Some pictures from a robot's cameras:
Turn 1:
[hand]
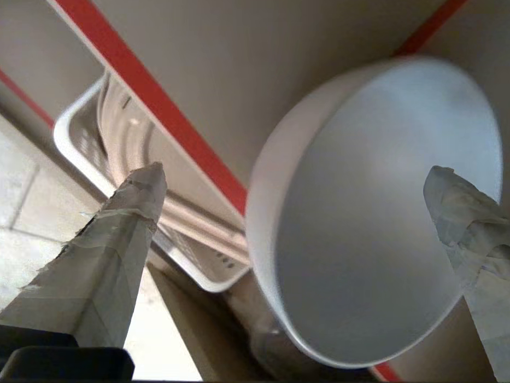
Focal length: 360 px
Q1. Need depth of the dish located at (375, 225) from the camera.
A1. Looks like 0.173 metres.

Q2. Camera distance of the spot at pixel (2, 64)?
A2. It's about 0.456 metres away.

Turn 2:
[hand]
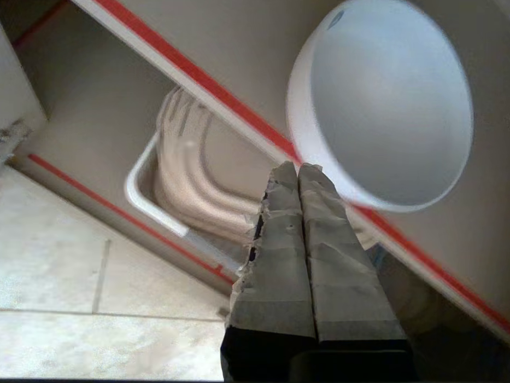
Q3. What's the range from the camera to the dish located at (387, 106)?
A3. 0.231 metres or so.

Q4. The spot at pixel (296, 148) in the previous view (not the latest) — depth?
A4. 0.108 metres.

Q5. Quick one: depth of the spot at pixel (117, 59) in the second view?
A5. The depth is 0.605 metres.

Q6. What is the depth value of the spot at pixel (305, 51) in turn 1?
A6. It's roughly 0.170 metres from the lens.

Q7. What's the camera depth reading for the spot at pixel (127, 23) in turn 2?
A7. The spot at pixel (127, 23) in turn 2 sits about 0.198 metres away.

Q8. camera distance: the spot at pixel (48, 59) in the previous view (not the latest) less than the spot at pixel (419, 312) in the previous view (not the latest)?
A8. no

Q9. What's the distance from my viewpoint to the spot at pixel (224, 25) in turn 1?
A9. That's 0.148 metres.

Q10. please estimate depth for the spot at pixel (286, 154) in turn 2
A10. It's roughly 0.230 metres from the lens.

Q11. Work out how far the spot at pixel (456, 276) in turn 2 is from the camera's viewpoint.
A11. The depth is 0.281 metres.

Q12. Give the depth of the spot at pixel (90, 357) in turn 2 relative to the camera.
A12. 0.611 metres from the camera.

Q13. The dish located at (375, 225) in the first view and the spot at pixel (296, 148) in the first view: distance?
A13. That's roughly 0.086 metres.

